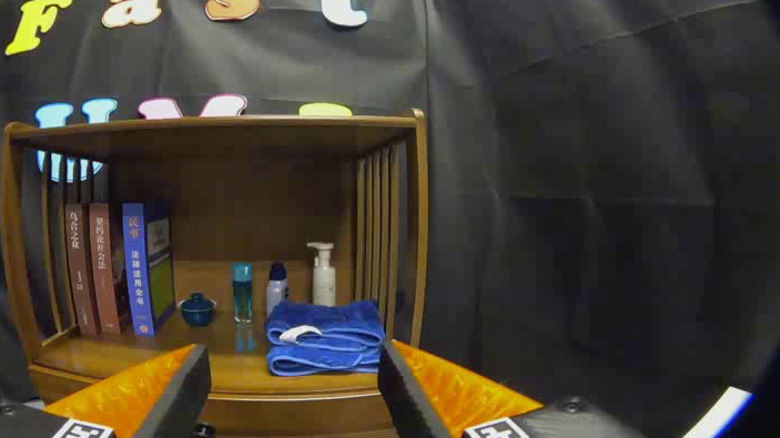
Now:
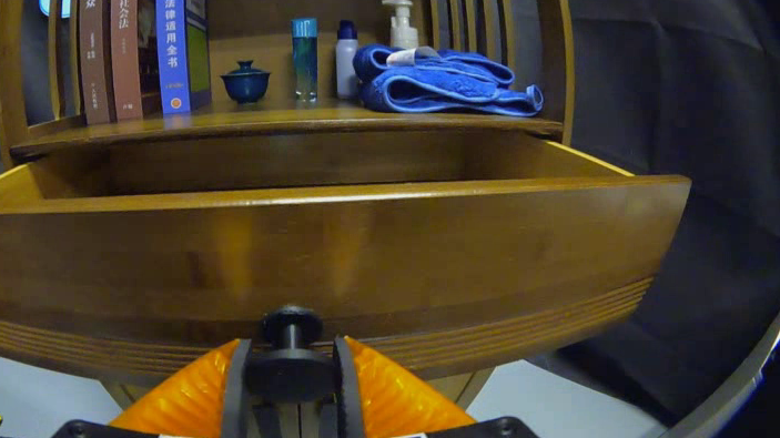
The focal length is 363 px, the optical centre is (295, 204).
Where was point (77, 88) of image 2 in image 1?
[71, 306]
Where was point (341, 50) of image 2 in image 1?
[270, 290]
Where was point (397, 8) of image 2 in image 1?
[319, 251]
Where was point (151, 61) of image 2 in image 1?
[124, 293]
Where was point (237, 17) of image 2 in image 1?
[195, 240]
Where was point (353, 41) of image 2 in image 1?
[281, 282]
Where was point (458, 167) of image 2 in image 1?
hidden
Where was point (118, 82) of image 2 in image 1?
[100, 308]
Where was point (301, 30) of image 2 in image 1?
[239, 275]
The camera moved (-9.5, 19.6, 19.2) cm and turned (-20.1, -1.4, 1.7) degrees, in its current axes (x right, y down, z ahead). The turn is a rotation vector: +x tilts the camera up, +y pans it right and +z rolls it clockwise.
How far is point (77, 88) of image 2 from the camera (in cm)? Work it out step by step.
In image 1: (71, 306)
Lens distortion: too large to triangulate
Depth ≈ 37.7 cm
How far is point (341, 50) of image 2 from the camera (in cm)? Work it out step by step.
In image 1: (270, 290)
Lens distortion: too large to triangulate
Depth ≈ 48.1 cm
